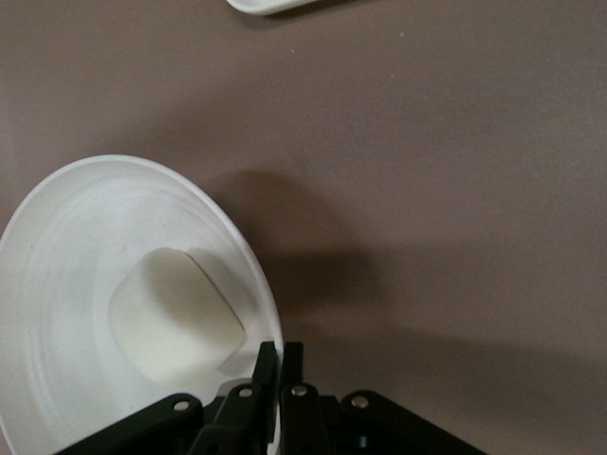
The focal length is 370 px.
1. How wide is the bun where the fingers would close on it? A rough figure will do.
The width across the bun works out to 0.06 metres.
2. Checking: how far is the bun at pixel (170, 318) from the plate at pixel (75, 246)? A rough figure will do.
The estimated distance from the plate to the bun is 0.07 metres.
